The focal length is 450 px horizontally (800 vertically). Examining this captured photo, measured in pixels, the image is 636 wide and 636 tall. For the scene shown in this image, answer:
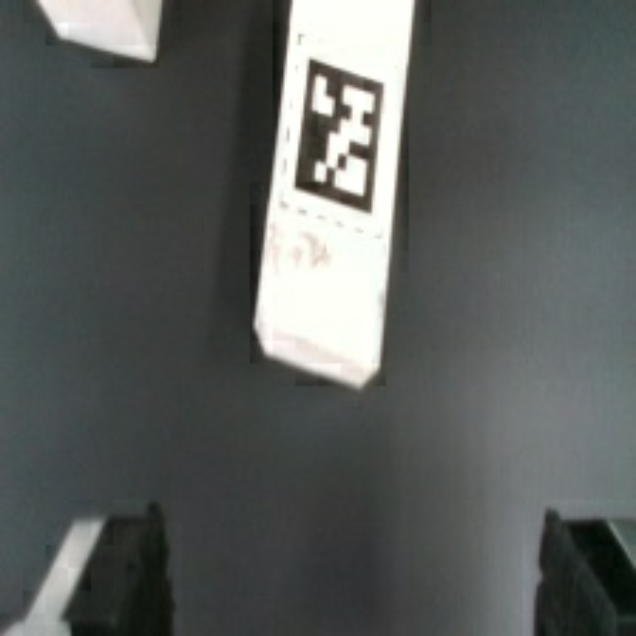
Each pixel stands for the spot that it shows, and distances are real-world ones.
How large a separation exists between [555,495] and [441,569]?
3.8cm

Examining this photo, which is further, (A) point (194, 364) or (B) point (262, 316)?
(A) point (194, 364)

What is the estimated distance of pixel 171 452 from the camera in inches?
5.21

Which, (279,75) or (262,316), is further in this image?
(279,75)

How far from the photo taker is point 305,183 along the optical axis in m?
0.112

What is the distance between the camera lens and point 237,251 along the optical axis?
0.139 meters

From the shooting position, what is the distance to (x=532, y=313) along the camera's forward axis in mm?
143

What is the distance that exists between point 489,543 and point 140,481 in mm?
104

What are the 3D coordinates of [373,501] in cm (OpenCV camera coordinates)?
(1.5, 3.2, 13.4)

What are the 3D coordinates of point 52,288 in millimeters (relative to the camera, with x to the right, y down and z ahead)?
(-81, -4, 135)

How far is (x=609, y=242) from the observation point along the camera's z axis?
0.482 ft

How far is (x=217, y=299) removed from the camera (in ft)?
0.451

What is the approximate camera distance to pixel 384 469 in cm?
13.5

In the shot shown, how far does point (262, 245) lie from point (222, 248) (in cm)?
1.2

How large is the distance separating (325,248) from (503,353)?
0.218ft

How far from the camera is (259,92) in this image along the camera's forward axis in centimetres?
14.4

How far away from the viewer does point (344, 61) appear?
115 mm

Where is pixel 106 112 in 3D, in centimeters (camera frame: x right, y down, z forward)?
(-6.7, -3.5, 14.1)

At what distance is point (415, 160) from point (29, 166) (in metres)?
0.120

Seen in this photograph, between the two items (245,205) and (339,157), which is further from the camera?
(245,205)

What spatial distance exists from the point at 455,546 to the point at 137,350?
0.101 metres
